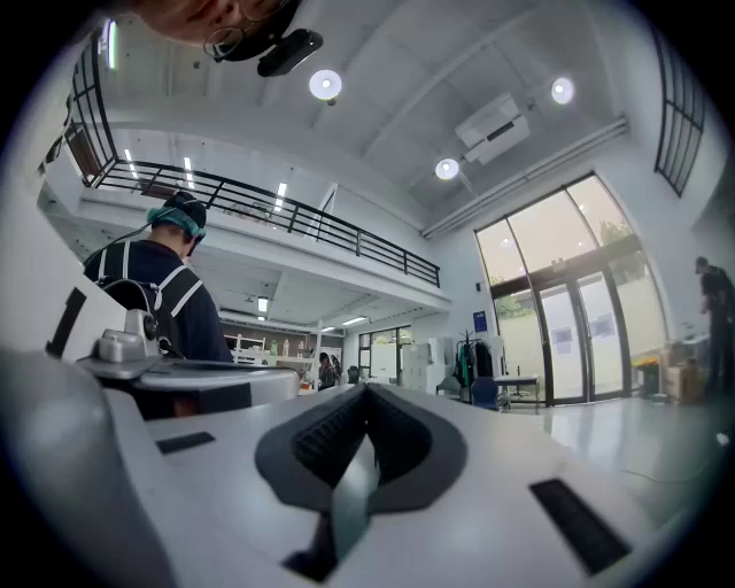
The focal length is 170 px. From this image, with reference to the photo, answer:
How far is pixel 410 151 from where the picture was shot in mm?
3450

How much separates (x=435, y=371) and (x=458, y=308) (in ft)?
5.587

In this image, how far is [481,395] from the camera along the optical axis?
94.92 inches

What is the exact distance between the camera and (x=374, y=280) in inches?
122.29

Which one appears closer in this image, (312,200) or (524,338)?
(524,338)

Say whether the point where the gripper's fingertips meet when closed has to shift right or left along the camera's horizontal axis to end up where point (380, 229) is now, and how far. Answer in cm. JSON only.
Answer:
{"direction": "right", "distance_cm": 27.5}

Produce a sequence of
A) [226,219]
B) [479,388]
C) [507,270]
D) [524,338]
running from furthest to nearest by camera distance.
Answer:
[507,270] → [524,338] → [479,388] → [226,219]

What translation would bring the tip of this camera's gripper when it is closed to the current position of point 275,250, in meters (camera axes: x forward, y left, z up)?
(2.122, 1.334, 0.692)

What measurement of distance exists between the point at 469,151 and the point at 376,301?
4.219 m

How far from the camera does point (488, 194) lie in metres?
3.481

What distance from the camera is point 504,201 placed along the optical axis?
11.640ft

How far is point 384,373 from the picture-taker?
5.714 metres

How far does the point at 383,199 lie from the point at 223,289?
4755 mm

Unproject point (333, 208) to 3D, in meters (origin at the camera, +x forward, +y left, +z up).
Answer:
(3.510, 0.794, 1.922)

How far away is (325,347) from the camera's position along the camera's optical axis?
666.3 cm

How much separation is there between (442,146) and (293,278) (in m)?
4.539

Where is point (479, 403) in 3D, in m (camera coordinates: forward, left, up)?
(2.357, -1.848, -1.818)

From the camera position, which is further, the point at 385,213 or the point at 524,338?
the point at 385,213

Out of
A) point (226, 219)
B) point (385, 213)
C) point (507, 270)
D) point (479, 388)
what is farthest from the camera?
point (385, 213)

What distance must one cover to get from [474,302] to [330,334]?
17.079 feet

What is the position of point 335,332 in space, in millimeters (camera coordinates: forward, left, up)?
(6829, 1372, -1473)

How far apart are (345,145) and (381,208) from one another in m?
1.918

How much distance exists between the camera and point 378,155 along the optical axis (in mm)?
3661

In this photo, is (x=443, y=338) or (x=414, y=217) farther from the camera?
(x=414, y=217)

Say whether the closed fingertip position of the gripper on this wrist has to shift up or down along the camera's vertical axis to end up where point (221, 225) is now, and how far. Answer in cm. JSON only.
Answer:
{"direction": "up", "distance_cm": 98.0}

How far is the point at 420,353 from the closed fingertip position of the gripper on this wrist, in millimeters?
4792

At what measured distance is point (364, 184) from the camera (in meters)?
4.014
